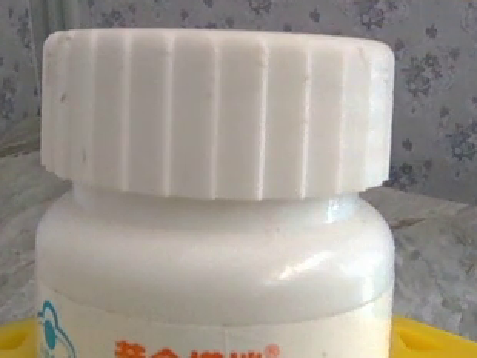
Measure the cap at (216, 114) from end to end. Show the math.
Physical size ≈ 3.7 cm
Edges: (42, 109), (391, 120)
Size in pixels = √((391 − 42)² + (120 − 109)²) = 349 px
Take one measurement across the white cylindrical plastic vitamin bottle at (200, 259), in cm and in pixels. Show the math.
Physical size ≈ 3.9 cm
Edges: (37, 259), (393, 259)
Size in pixels = 393 − 37 = 356 px
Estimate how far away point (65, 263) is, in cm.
6.2
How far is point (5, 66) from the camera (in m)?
0.675
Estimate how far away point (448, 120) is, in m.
0.628
